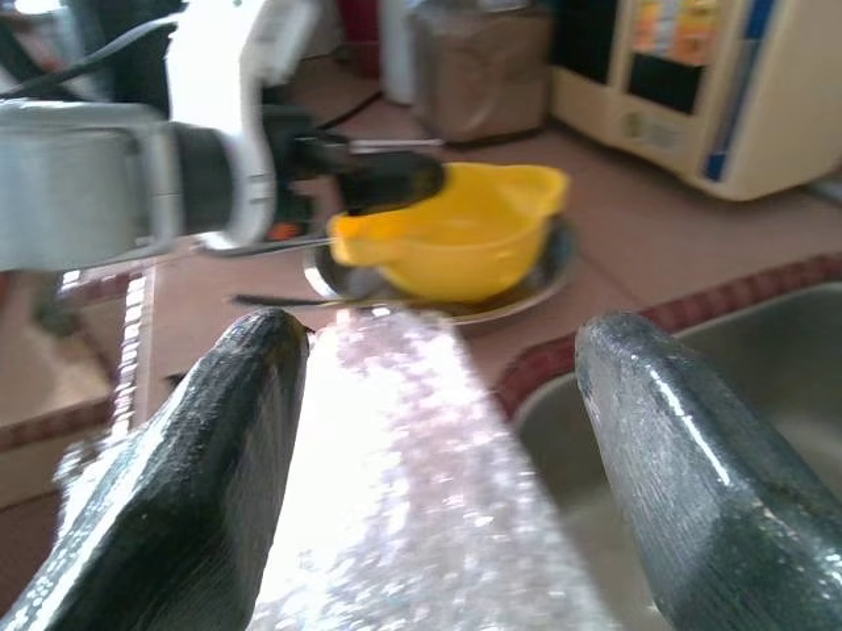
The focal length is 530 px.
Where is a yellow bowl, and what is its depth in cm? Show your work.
Location: (425, 249)
Opposite edges: (329, 227), (545, 236)
Apparent size = √((545 - 329)² + (236 - 227)²) = 216 px
Physical size ≈ 11.9 cm
Distance from the camera = focal length × physical size / apparent size = 530 × 11.9 / 216 = 29.2 cm
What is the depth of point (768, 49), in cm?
30.0
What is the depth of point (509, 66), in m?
0.459
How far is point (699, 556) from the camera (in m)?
0.061
